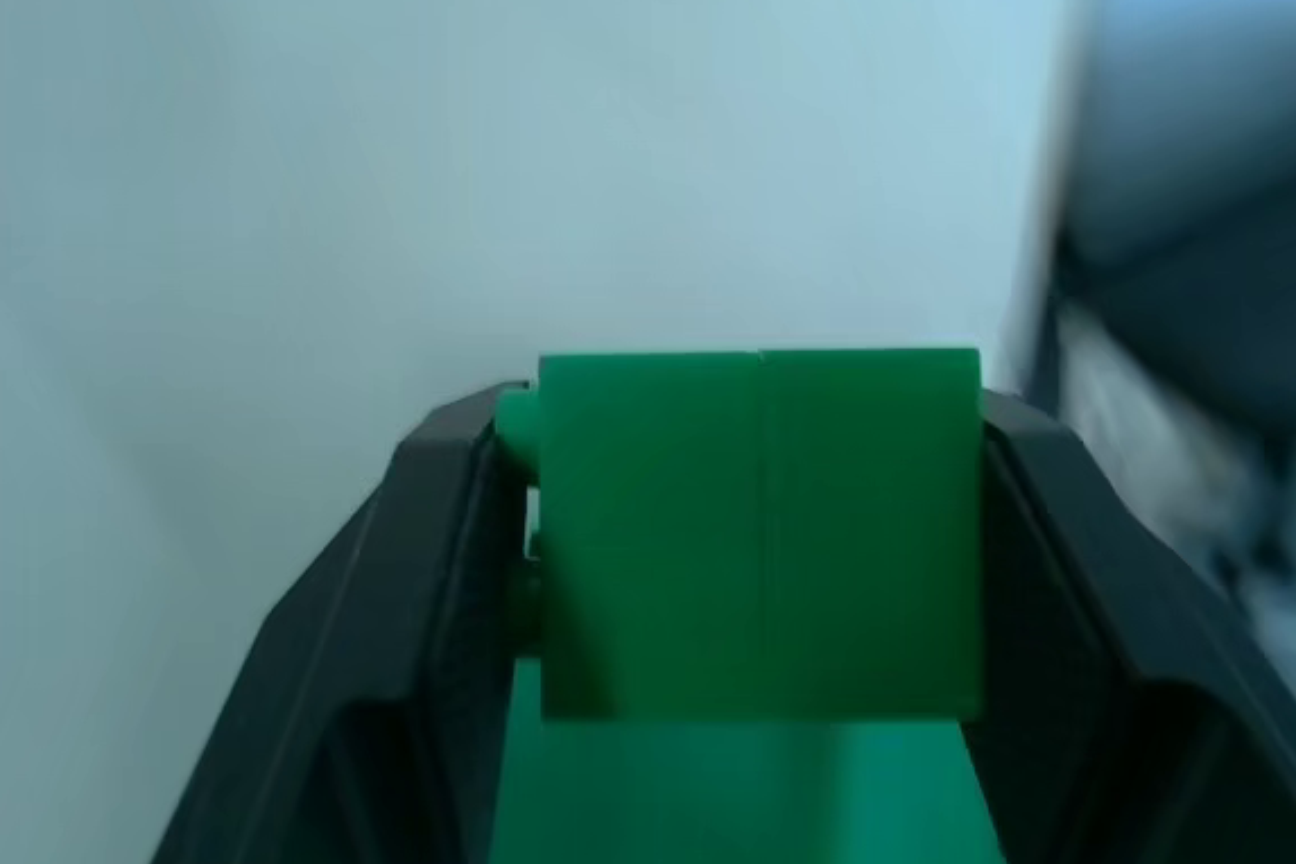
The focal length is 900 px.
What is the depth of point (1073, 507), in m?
0.070
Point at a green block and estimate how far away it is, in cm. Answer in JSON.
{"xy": [758, 519], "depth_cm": 7.7}
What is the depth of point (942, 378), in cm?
7.8
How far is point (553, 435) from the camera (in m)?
0.078
